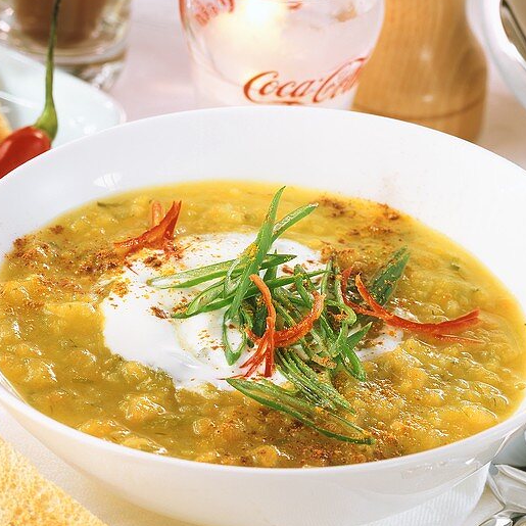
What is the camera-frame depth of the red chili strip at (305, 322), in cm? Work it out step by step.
Edge pixels: (274, 347), (324, 299)
Real size across the view ≈ 10.3 cm
Size in pixels = √((324 − 274)² + (347 − 299)²) = 69 px
Focal length ≈ 1290 px
Depth = focal length × real size ÷ size in pixels = 1290 × 10.3 ÷ 69 = 192.6 cm
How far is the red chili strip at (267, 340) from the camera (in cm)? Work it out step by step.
Edge pixels: (257, 275), (246, 377)
Real size across the view ≈ 15.0 cm
Size in pixels = √((257 − 246)² + (377 − 275)²) = 103 px
Depth = focal length × real size ÷ size in pixels = 1290 × 15.0 ÷ 103 = 187.9 cm
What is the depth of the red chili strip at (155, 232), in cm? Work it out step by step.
Edge pixels: (122, 256), (179, 201)
Real size across the view ≈ 13.4 cm
Size in pixels = √((179 − 122)² + (256 − 201)²) = 79 px
Depth = focal length × real size ÷ size in pixels = 1290 × 13.4 ÷ 79 = 218.8 cm
